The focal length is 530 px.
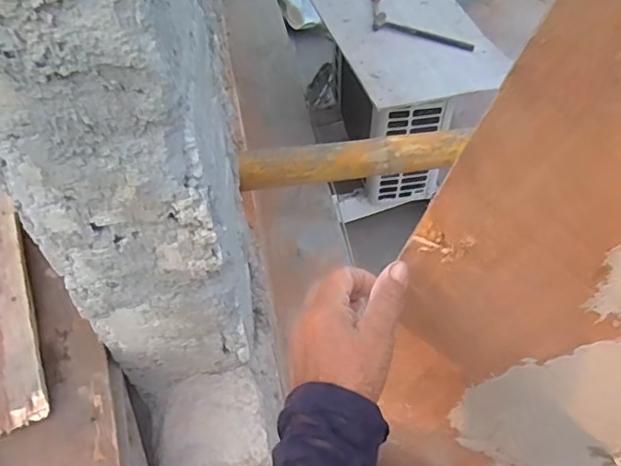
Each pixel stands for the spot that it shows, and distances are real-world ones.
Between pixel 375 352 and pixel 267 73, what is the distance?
210.2 centimetres

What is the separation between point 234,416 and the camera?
0.697 meters

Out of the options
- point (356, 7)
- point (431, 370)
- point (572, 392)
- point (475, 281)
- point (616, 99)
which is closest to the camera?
point (616, 99)

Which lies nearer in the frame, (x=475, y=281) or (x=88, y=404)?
(x=475, y=281)

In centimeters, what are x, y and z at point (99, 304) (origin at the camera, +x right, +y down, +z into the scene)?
(-21.5, 7.4, 58.5)

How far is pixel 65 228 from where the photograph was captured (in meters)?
0.491

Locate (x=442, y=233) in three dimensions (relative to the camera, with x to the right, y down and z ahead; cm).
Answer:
(11.1, 0.0, 43.2)

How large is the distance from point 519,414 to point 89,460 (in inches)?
18.59

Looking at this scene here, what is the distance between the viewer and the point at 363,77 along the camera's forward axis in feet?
4.899

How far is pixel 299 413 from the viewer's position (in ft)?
1.195

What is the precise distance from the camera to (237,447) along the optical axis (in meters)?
0.677

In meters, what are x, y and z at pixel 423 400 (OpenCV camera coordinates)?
(0.146, 0.214, 0.663)

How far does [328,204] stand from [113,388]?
1.231m

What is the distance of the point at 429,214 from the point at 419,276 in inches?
3.26

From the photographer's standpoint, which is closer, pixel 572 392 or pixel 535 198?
pixel 535 198

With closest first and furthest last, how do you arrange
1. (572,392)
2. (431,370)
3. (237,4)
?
(572,392)
(431,370)
(237,4)

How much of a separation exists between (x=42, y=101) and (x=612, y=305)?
0.448 metres

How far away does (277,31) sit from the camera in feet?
8.123

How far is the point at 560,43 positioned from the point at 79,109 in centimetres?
31.6

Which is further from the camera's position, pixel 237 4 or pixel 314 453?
pixel 237 4

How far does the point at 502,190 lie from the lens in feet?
1.200

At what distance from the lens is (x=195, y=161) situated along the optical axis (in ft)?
1.526

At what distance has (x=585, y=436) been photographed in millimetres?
570
